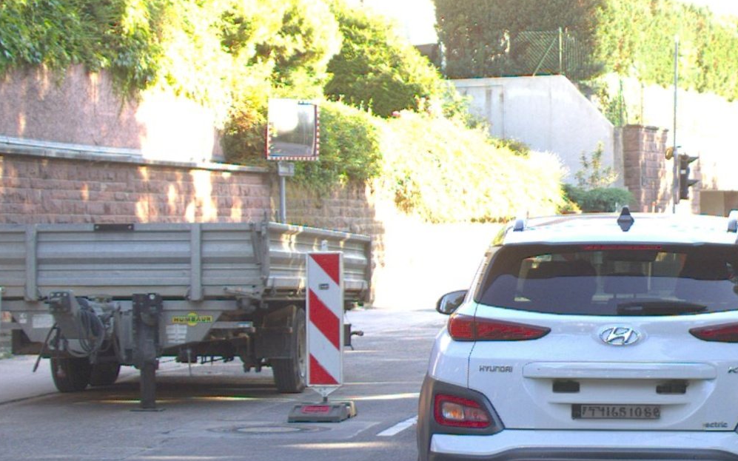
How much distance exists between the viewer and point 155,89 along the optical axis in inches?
1397

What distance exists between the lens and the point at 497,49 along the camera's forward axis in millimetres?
63538

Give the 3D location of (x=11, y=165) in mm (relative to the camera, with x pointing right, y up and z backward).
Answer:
(-3992, 721, -28586)

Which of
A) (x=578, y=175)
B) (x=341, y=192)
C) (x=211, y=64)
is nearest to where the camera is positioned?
(x=211, y=64)

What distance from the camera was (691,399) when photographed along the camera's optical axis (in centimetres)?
1025

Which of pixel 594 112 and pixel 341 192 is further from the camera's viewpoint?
pixel 594 112

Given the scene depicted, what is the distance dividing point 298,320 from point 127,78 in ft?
42.2

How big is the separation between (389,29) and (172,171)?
27.2m

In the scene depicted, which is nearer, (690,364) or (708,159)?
(690,364)

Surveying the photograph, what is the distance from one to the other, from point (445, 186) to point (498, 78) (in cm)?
1639

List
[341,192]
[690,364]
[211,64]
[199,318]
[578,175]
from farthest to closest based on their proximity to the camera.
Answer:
[578,175] → [341,192] → [211,64] → [199,318] → [690,364]

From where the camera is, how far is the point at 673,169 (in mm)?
61359

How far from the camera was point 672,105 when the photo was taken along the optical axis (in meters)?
64.7

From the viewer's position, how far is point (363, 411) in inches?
769

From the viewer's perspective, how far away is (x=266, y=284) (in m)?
20.4

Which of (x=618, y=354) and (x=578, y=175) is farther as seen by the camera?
(x=578, y=175)

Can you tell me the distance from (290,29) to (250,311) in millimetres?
31385

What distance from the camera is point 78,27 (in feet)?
105

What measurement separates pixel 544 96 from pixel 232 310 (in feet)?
137

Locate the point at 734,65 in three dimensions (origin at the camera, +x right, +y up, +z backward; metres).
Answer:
(10.34, 4.63, -71.39)

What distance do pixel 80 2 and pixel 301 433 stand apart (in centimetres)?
1487

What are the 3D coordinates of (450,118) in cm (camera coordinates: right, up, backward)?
(164, 225, -5123)

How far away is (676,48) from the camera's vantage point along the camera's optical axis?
6599 cm
